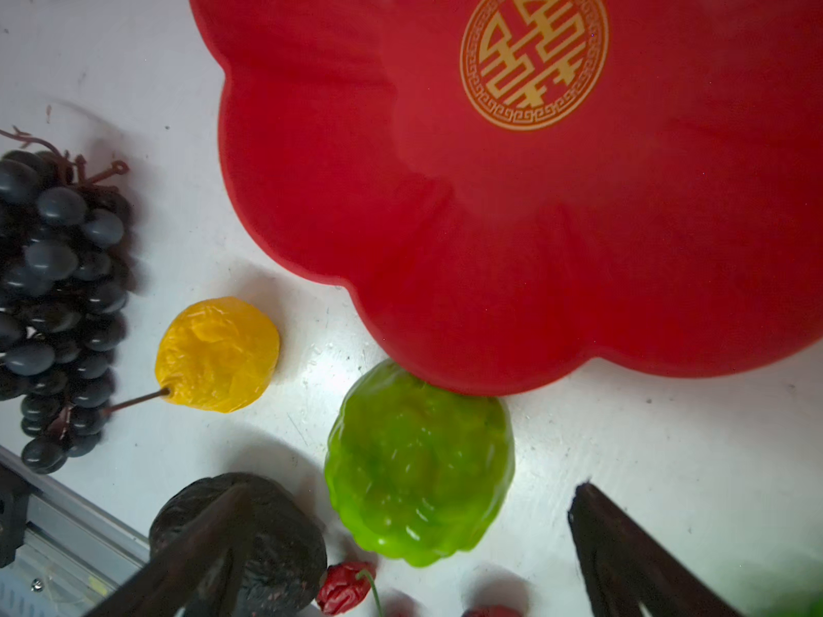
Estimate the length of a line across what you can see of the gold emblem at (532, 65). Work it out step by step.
True size ~ 5.9 cm
Endpoints: (460, 65), (603, 65)
Size in pixels = 603 - 460 = 143 px
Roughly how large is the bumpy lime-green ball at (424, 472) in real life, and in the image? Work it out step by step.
True size ~ 6.6 cm
Endpoints: (329, 438), (503, 500)
Size in pixels = sqrt((503 - 329)**2 + (500 - 438)**2) = 185 px
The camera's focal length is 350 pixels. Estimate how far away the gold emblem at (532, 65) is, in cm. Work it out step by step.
Depth = focal length * true size / size in pixels = 350 * 5.9 / 143 = 14.4 cm
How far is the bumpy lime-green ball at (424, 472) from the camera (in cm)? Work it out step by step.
Depth = focal length * true size / size in pixels = 350 * 6.6 / 185 = 12.5 cm
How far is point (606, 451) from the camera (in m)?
0.16
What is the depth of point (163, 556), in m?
0.07
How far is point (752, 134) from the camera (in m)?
0.12
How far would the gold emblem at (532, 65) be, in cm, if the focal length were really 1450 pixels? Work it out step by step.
Depth = focal length * true size / size in pixels = 1450 * 5.9 / 143 = 59.8 cm
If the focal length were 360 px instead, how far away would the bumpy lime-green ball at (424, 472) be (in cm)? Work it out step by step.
Depth = focal length * true size / size in pixels = 360 * 6.6 / 185 = 12.8 cm
